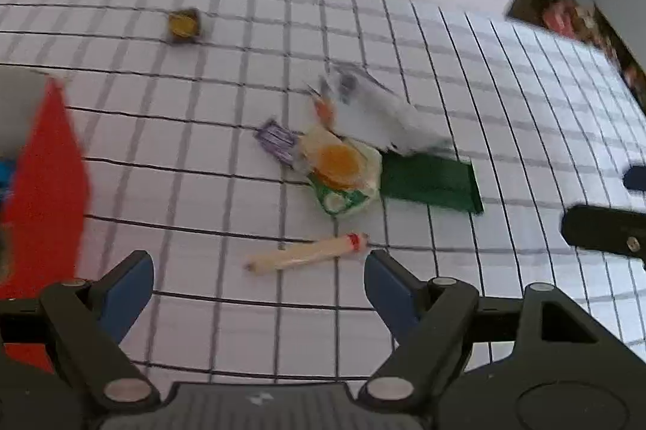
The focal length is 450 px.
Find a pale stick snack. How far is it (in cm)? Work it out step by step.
Pixel: (306, 252)
Opposite edges: (245, 267), (368, 241)
Size in pixels = √((368 - 245)² + (267 - 241)²) = 126 px
Real size ≈ 8.7 cm
Distance from the camera = focal length · real size / size in pixels = 450 · 8.7 / 126 = 31.1 cm
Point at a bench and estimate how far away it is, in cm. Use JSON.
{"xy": [204, 88], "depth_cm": 38.2}
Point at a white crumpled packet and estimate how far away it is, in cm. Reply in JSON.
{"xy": [384, 112], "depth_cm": 34.8}
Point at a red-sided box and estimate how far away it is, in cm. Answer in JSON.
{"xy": [49, 184], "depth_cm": 22.1}
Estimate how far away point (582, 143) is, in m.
0.409
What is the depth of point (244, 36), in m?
0.430
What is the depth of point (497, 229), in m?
0.330
